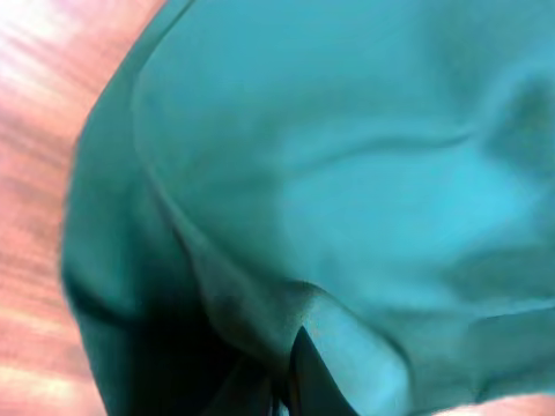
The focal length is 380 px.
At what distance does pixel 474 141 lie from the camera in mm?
227

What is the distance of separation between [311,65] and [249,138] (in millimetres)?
42

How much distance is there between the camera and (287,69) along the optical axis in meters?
0.158

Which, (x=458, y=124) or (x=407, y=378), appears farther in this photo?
(x=407, y=378)

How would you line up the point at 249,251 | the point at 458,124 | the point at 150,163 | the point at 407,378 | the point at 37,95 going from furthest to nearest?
the point at 407,378
the point at 458,124
the point at 249,251
the point at 150,163
the point at 37,95

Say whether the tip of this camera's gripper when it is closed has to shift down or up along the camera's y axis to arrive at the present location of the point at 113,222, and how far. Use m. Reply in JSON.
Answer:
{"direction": "up", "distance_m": 0.029}

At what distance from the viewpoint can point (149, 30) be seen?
0.127 m

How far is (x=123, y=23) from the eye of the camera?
12.3 centimetres

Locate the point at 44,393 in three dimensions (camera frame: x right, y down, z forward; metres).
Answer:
(-0.093, 0.074, 0.149)

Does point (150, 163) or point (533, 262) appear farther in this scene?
point (533, 262)

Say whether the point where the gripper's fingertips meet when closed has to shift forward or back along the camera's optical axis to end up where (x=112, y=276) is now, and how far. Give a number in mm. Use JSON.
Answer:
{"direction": "forward", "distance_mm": 52}

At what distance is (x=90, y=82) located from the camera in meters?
0.124

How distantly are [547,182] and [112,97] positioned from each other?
0.298m

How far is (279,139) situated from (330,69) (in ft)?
0.127

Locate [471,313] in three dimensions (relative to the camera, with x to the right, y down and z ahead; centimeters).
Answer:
(14.2, 7.7, 27.0)

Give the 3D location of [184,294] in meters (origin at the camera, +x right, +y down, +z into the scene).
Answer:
(-0.039, 0.036, 0.157)

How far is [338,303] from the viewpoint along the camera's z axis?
21.5 cm

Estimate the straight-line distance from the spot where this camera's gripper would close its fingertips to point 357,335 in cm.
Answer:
14.7

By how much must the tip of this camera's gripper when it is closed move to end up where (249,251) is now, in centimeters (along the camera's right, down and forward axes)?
(-1.4, -1.4, 7.9)

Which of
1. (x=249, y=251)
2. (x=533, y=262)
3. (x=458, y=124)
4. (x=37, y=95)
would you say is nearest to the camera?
(x=37, y=95)

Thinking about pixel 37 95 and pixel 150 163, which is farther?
pixel 150 163

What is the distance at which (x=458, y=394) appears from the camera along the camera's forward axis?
0.888 ft

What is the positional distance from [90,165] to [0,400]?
96 millimetres

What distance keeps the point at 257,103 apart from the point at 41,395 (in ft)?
0.479

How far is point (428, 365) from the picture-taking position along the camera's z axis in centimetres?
26.0

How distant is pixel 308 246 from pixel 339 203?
27 mm

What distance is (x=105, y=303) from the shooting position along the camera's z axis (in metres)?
0.148
